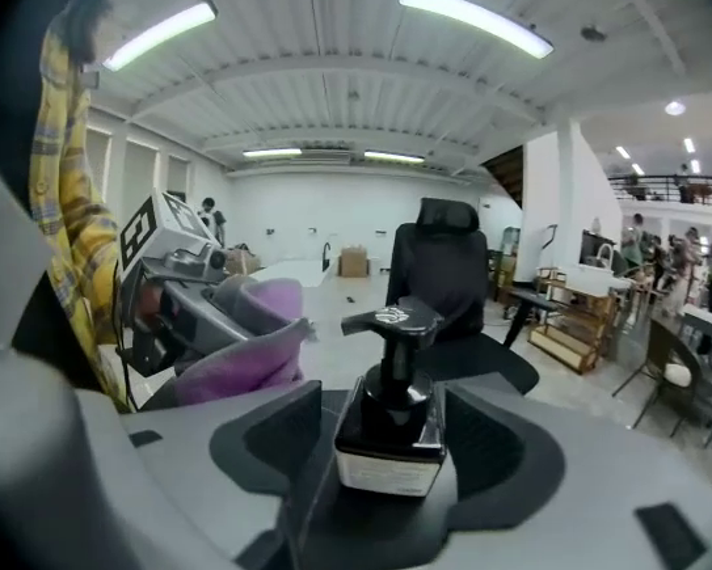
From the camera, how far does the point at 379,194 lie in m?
4.78

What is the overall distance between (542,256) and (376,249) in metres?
3.69

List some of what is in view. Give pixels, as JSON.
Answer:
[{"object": "white label", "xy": [384, 472]}, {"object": "soap dispenser", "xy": [390, 402]}]

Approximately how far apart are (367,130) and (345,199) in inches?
75.76

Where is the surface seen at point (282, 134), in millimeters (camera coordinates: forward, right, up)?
(3082, -1408, 2757)

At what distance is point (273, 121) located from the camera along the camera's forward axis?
274.3 cm

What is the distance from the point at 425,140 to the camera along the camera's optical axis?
309.4 cm

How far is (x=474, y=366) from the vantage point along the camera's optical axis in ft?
2.27

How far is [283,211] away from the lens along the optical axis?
489.6cm

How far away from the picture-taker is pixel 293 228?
197.14 inches

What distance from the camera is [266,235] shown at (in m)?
5.04

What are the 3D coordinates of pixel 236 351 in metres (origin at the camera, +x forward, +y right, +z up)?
(0.116, -0.078, -0.042)

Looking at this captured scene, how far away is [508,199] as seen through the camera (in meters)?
4.47

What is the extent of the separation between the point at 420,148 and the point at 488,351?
153.42 inches

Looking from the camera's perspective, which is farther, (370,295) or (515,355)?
(370,295)

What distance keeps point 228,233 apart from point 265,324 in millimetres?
5897

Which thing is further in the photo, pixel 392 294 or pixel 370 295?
pixel 370 295

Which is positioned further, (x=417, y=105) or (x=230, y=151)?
(x=230, y=151)
